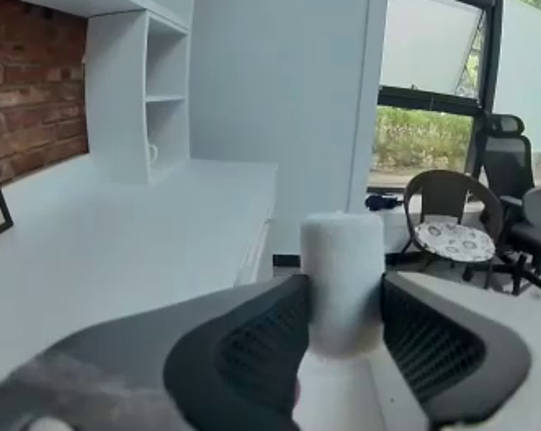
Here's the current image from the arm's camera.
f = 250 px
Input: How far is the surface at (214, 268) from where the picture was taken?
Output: About 44.6 cm
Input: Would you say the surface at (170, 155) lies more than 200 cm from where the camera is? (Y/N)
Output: N
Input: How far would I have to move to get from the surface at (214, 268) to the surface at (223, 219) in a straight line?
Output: About 17.2 cm
